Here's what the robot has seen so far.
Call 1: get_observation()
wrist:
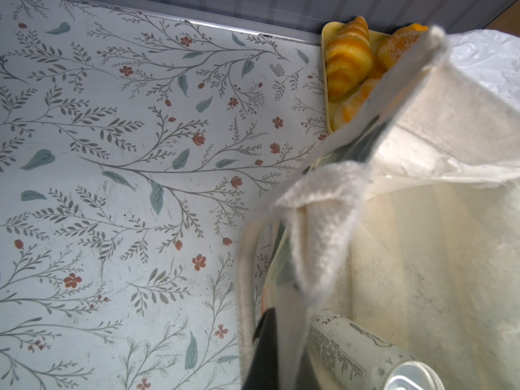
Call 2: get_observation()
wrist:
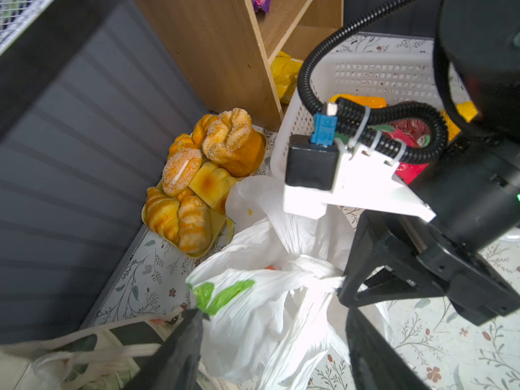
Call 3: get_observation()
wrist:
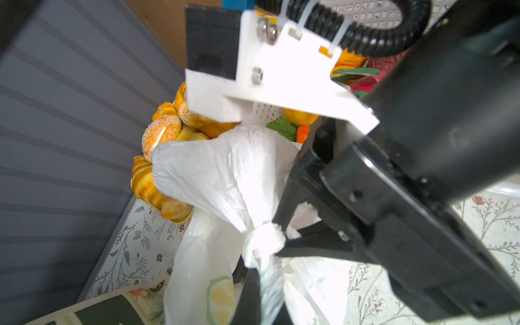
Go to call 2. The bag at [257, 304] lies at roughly 156 mm from the camera.
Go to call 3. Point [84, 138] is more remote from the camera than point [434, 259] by 325 mm.
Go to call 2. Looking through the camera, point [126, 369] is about 267 mm away.
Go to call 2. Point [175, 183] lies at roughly 470 mm from the camera.
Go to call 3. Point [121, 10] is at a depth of 364 mm.
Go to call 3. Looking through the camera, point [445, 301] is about 57 mm away.
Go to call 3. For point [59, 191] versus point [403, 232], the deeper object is point [59, 191].
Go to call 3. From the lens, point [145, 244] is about 411 mm away.
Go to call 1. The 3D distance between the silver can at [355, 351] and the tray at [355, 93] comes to 312 mm.
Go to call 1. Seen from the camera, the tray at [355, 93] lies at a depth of 322 mm.
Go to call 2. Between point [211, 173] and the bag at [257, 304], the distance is 353 mm.
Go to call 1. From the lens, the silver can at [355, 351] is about 188 mm away.
